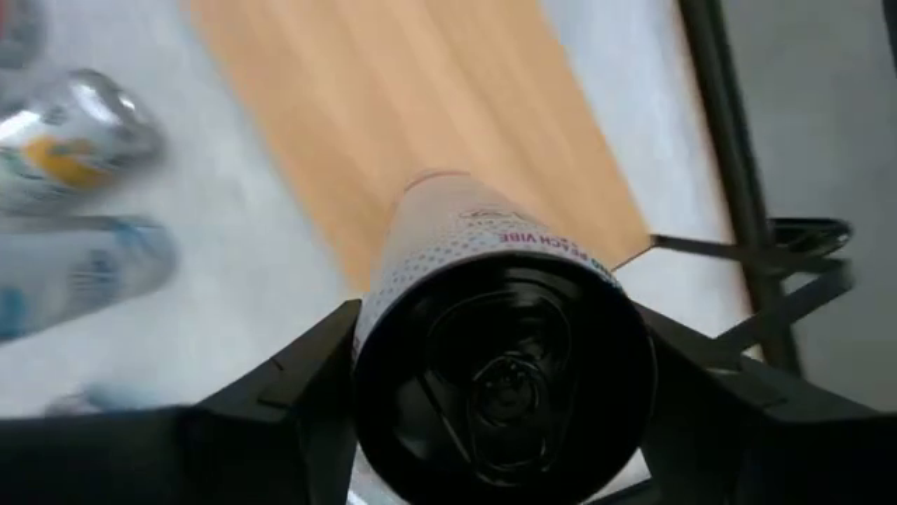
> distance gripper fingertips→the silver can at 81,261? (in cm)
21.7 cm.
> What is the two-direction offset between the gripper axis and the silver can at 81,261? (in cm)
Left: 18.7 cm and down: 2.5 cm.
